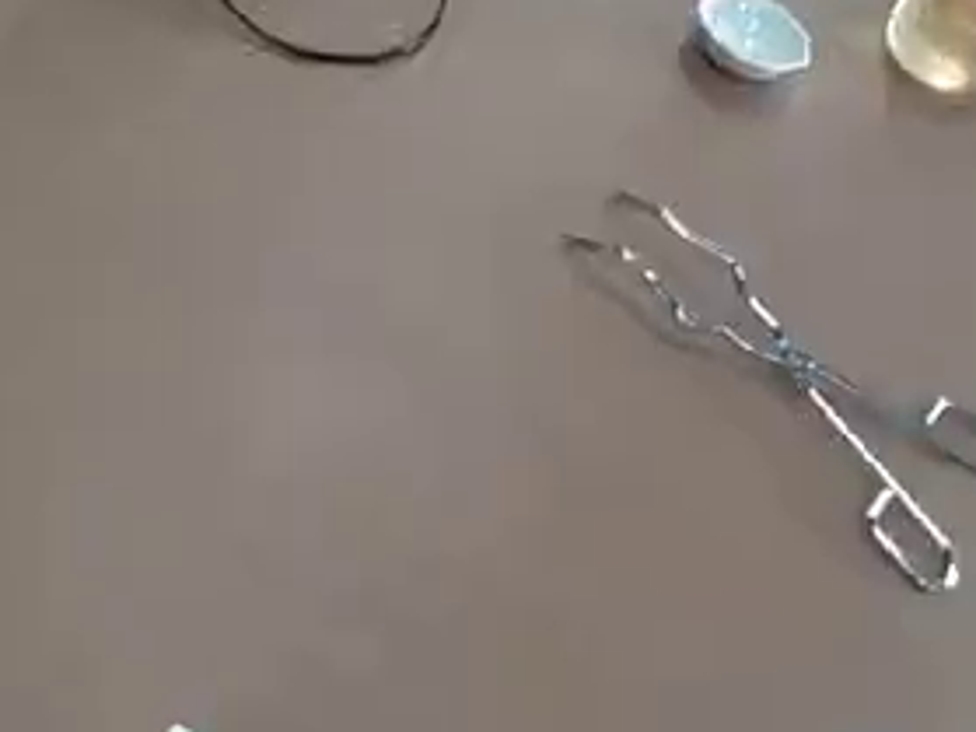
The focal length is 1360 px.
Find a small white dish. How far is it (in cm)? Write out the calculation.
Pixel: (750, 36)
Edges: (697, 10), (807, 65)
Apparent size = sqrt((807 - 697)^2 + (65 - 10)^2) = 123 px
Physical size ≈ 6.7 cm
Depth = focal length * physical size / apparent size = 1360 * 6.7 / 123 = 74.1 cm
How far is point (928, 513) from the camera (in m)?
0.61
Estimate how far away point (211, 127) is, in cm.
60.5
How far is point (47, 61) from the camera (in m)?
0.60
